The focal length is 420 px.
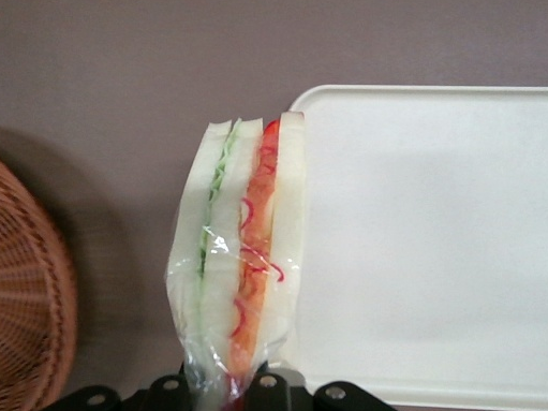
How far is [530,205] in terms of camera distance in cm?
32.8

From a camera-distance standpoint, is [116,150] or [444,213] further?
[116,150]

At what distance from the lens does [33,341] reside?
377 mm

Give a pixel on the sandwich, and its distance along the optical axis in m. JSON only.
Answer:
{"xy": [241, 243], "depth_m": 0.139}

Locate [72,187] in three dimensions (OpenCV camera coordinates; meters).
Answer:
(-0.177, -0.016, 0.369)

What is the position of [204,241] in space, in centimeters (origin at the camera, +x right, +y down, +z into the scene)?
(-2.3, 1.2, 14.0)

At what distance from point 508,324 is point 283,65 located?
285 millimetres

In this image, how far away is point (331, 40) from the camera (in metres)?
0.330

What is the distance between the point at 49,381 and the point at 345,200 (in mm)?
283

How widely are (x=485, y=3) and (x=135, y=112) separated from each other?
0.950 feet

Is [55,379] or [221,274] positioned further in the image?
[55,379]

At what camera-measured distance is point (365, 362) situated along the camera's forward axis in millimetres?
360

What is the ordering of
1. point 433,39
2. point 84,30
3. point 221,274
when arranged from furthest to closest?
point 84,30, point 433,39, point 221,274

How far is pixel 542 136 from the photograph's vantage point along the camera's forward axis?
0.320m

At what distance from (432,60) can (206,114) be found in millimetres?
185

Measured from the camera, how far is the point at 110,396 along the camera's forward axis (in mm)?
102

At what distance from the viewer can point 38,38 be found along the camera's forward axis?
35.4 cm

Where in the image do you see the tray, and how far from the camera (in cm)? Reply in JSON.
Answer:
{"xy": [461, 243], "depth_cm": 33.8}

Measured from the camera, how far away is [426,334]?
35.1 cm
